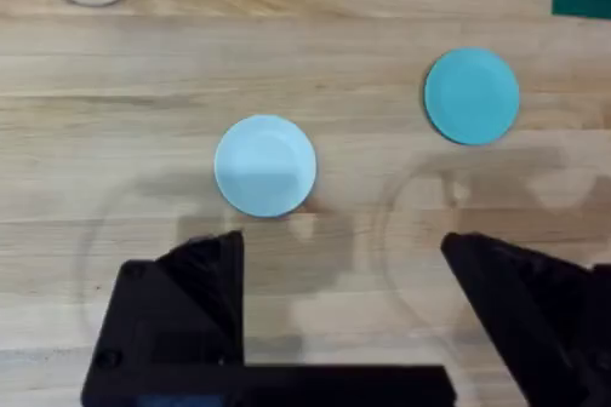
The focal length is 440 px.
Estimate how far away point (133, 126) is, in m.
0.492
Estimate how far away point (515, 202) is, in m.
0.525
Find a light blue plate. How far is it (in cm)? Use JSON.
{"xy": [264, 155], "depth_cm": 49.7}
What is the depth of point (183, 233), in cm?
49.4
